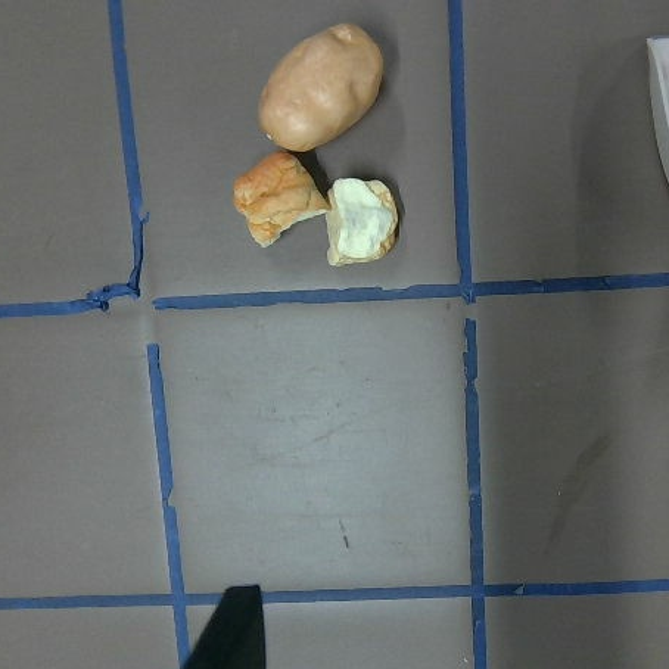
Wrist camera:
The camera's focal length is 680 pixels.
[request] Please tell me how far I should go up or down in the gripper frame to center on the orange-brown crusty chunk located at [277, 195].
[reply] Up: 13.0 centimeters
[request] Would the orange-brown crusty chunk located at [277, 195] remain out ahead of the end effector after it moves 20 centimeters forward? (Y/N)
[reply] Y
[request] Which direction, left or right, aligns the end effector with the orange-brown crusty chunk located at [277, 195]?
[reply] Left
